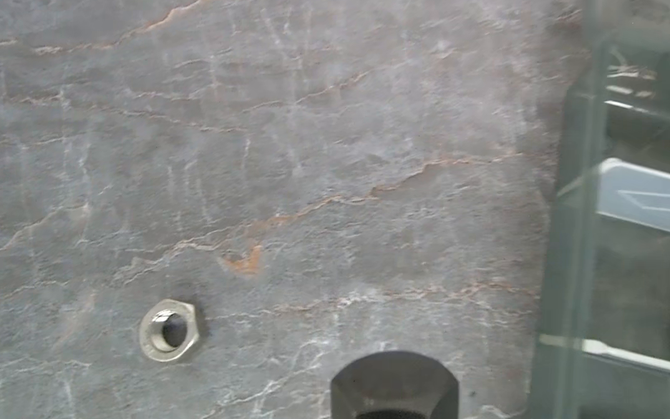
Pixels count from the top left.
The black hex-head screw at (392, 411) is how far from the camera?
(A) 78 millimetres
(B) 42 millimetres
A
What is the true 3D distance from the black hex-head screw at (392, 411) to pixel (525, 114)?
(A) 186 millimetres
(B) 102 millimetres
A
Pixel (385, 179) is how far from the camera?
(A) 50 millimetres
(B) 131 millimetres
(C) 81 millimetres
(D) 213 millimetres
D
